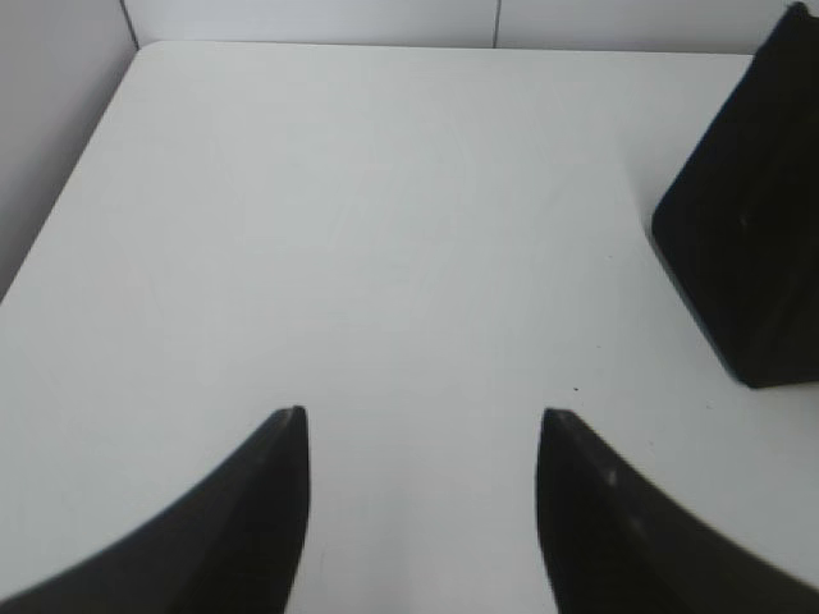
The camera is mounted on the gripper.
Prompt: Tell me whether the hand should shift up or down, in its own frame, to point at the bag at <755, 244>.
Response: down

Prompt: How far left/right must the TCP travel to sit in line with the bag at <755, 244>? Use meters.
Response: 0.204 metres right

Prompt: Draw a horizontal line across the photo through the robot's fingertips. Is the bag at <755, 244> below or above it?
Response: above

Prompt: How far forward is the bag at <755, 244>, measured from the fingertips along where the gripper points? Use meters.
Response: about 0.268 metres

